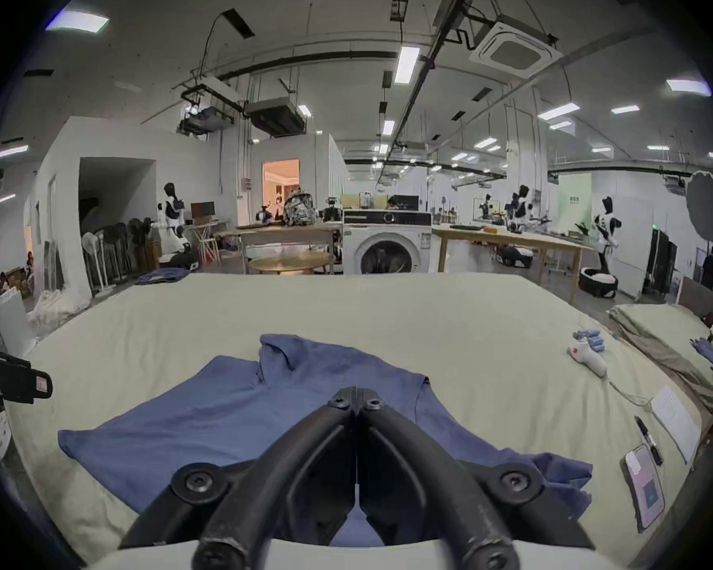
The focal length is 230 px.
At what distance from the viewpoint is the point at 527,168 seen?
4.658 meters

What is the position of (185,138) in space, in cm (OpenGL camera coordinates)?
(-415.1, 359.3, -375.0)

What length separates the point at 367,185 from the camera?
785.7 cm

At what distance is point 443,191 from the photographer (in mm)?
7197

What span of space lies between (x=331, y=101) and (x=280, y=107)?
3497 millimetres

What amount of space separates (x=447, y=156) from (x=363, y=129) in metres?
3.230

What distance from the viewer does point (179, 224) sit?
2.988m

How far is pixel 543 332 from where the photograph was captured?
19.23 inches

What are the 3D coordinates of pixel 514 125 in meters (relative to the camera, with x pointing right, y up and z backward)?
(4.519, 4.605, -4.446)

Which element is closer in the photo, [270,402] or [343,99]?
[270,402]

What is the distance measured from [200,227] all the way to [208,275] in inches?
164.30

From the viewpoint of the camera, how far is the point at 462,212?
6946 mm

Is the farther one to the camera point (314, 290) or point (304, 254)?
point (304, 254)

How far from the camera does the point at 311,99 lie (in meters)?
6.159

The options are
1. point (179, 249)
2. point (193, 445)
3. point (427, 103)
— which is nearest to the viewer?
point (193, 445)

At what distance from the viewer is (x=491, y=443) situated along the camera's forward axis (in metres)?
0.233

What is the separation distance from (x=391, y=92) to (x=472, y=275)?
8.036 metres

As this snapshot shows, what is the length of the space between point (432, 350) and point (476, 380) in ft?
0.403

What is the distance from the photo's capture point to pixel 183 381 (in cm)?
33.0

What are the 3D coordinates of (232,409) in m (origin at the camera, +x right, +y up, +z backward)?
(-0.199, -0.198, -0.293)

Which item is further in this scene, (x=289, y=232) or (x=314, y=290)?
(x=289, y=232)

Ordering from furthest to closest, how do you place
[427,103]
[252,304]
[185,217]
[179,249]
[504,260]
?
[427,103]
[185,217]
[504,260]
[179,249]
[252,304]

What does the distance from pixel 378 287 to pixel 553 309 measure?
2.215 ft
